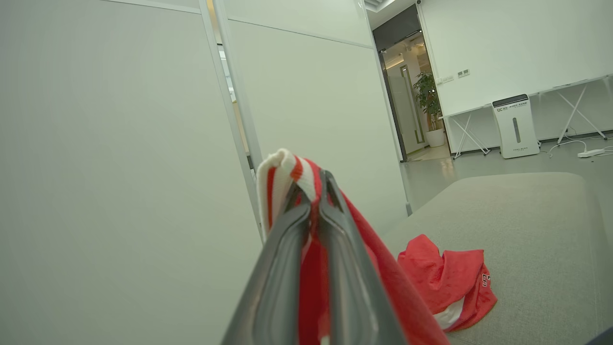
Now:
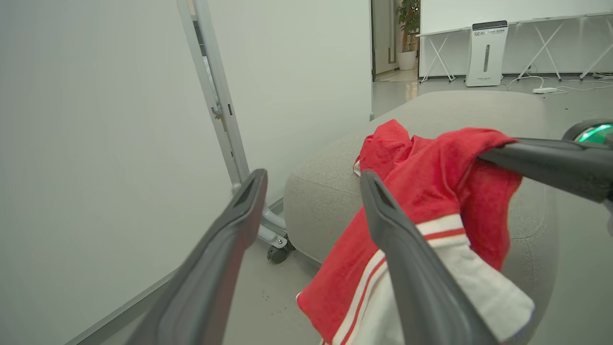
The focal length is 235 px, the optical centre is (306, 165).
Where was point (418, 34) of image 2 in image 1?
[441, 116]
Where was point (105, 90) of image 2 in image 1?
[180, 220]
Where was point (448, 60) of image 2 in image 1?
[478, 135]
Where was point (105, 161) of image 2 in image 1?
[173, 280]
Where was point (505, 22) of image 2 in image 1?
[524, 95]
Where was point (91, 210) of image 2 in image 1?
[157, 327]
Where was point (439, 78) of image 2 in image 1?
[473, 152]
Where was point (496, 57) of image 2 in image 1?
[526, 127]
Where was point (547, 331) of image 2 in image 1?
out of view
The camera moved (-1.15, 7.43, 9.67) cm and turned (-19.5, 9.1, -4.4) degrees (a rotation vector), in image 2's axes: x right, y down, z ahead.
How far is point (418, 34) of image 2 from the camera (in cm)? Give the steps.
In image 1: (441, 116)
Lens distortion: small
Without the rotation = (441, 116) rotated by (19.5, -9.1, 4.4) degrees = (415, 41)
Parallax in y = 41 - 34 = 7 px, too small to triangulate
Depth ≈ 335.5 cm
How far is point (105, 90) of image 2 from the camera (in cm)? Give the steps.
In image 1: (180, 220)
Lens distortion: too large to triangulate
Depth ≈ 50.2 cm
